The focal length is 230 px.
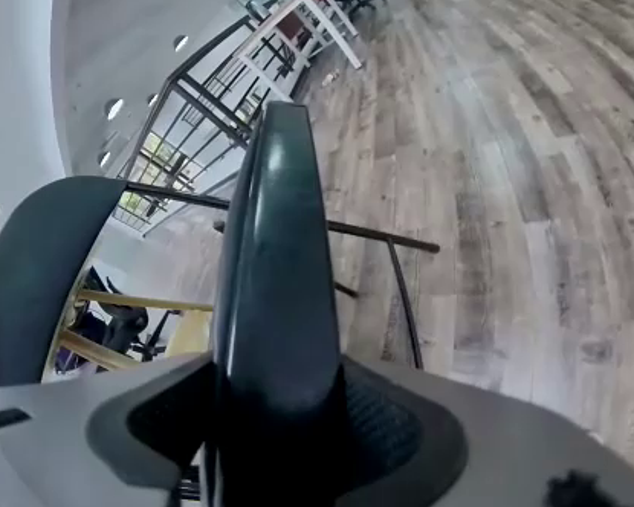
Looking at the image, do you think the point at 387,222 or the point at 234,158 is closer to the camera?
the point at 387,222

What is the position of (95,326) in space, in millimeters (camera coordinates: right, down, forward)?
(-1308, 469, 978)

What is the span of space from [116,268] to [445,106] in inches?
227.46

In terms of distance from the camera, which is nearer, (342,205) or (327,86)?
(342,205)

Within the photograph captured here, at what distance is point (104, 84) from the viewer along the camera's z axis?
10.922ft

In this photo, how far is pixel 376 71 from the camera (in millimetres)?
1360

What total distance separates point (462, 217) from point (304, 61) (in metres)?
2.947

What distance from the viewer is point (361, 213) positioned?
912 millimetres

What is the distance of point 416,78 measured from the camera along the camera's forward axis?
106.4 centimetres

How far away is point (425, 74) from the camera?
1.030 m

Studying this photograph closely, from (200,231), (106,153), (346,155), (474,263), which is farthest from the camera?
(106,153)

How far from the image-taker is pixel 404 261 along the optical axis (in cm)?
72.1

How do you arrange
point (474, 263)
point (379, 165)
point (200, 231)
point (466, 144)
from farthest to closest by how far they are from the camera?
point (200, 231), point (379, 165), point (466, 144), point (474, 263)

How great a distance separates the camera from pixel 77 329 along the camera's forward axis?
33.42 inches

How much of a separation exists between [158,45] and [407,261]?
8.081 metres

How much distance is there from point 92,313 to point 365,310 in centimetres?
161.9

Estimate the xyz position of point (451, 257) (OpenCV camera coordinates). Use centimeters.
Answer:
(38.9, 1.4, 63.6)

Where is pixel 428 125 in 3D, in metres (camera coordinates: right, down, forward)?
(0.495, -0.535, 0.882)

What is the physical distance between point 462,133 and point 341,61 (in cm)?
179.8

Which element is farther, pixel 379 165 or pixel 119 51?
pixel 119 51

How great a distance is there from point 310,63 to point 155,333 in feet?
11.208

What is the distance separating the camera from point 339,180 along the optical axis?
1.079 metres

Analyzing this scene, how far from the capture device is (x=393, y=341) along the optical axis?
2.087 feet
